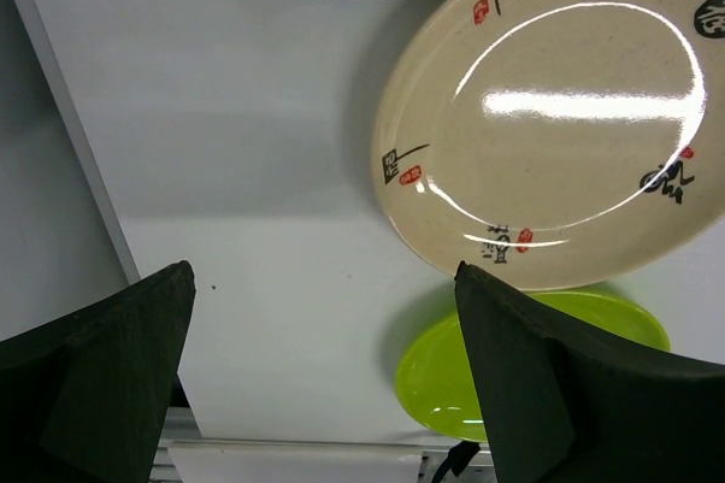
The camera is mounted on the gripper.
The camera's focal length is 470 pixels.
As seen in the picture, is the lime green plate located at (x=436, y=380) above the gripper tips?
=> no
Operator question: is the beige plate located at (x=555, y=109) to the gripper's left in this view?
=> no
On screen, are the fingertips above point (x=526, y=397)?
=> yes
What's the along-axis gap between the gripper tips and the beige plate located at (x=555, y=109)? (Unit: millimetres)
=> 66 millimetres
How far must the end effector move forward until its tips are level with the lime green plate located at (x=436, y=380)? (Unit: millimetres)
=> 27 millimetres
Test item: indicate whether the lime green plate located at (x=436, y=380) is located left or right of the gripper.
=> right
